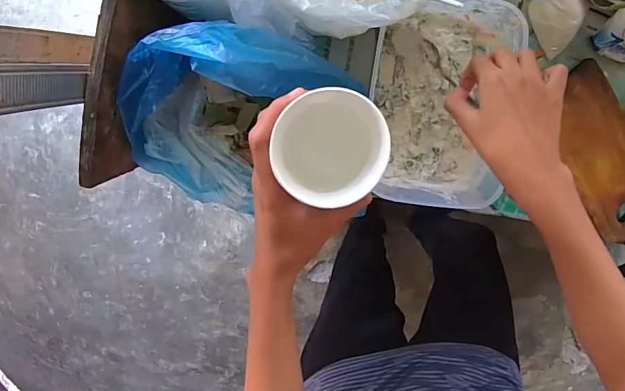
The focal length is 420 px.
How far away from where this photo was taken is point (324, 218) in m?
0.29

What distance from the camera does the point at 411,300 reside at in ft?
4.56

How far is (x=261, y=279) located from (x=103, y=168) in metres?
0.16

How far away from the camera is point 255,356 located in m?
0.33

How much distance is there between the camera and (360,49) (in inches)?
16.56

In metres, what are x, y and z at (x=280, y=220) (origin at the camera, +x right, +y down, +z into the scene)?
(-0.022, 0.017, 0.288)

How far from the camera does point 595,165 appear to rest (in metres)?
0.43

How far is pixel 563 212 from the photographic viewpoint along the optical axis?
0.27 m

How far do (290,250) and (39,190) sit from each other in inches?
60.06

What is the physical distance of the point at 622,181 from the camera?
43.8 centimetres

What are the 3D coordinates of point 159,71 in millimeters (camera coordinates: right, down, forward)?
(-118, -90, 296)

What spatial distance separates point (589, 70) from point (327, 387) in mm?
512

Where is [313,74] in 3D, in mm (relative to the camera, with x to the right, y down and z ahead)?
(-1, -95, 328)

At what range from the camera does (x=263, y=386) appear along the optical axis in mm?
335

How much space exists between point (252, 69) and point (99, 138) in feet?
0.45

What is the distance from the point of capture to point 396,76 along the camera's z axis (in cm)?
42.6

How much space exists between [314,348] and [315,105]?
0.42 metres
